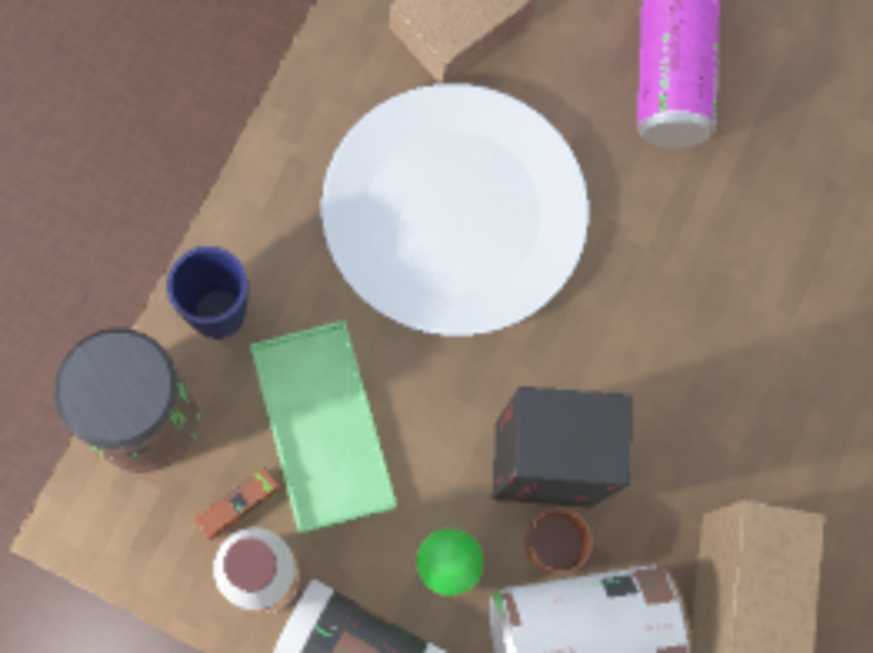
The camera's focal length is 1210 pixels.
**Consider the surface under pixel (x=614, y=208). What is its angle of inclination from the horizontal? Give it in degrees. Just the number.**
0

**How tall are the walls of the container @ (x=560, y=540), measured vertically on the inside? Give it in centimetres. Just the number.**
2.5

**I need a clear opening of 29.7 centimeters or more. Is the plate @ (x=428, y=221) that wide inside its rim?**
No.

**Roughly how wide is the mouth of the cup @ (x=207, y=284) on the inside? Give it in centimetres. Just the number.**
4.5

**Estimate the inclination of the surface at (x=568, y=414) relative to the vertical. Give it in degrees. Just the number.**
90

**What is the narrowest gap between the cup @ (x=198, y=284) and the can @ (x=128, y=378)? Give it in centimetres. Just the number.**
2.6

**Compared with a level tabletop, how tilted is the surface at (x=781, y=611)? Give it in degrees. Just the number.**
0

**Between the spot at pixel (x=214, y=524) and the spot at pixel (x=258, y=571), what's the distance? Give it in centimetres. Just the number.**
11.8

